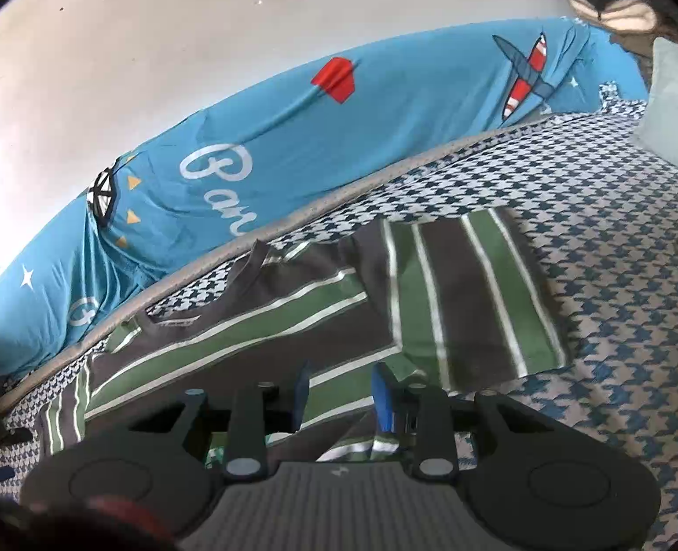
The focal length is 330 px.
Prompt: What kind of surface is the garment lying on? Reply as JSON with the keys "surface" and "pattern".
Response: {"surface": "fabric-covered", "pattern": "houndstooth-like"}

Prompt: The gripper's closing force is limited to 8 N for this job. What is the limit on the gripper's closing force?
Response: 8 N

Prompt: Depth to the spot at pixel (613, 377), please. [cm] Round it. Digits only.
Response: 15

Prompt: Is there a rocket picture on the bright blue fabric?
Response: Yes, a rocket is printed on it.

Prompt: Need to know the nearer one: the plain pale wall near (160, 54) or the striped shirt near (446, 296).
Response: striped shirt

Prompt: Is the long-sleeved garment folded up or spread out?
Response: It is spread out, with a sleeve extended to the side.

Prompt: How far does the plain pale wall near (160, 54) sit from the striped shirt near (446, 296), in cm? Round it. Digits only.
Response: 48

